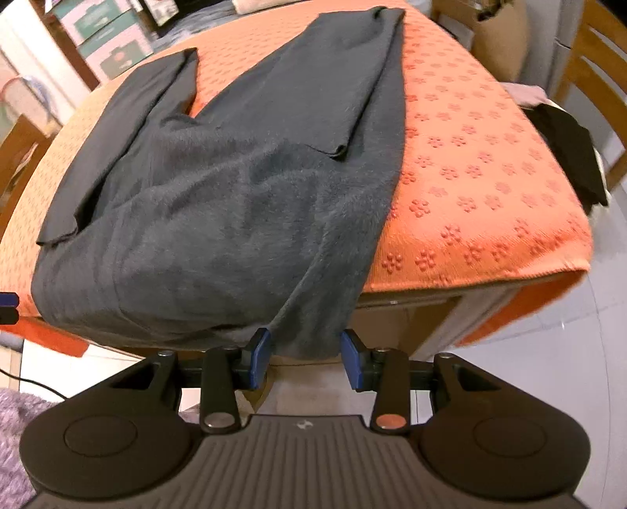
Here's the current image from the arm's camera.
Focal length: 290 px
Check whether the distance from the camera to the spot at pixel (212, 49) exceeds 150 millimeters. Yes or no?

Yes

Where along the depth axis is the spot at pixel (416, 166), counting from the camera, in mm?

Roughly 164 millimeters

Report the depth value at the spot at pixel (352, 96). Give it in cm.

Roughly 19.2 centimeters

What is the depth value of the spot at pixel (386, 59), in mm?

Roughly 202 millimeters

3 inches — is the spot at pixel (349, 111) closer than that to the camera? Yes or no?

No

